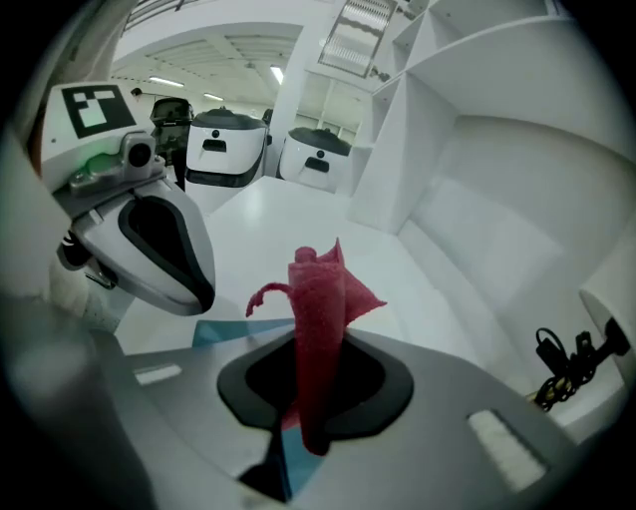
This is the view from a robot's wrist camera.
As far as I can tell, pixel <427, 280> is 34.7 centimetres from the camera.
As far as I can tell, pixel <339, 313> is 8.5 centimetres from the camera.
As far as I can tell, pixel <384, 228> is 50.6 centimetres from the camera.
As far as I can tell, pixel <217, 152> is 72.8 centimetres from the camera.
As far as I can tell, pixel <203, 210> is 89.0 centimetres from the camera.
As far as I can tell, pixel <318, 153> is 86.5 centimetres from the camera.
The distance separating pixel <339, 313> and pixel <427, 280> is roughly 38.4 centimetres.
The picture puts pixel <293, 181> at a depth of 97.3 centimetres.
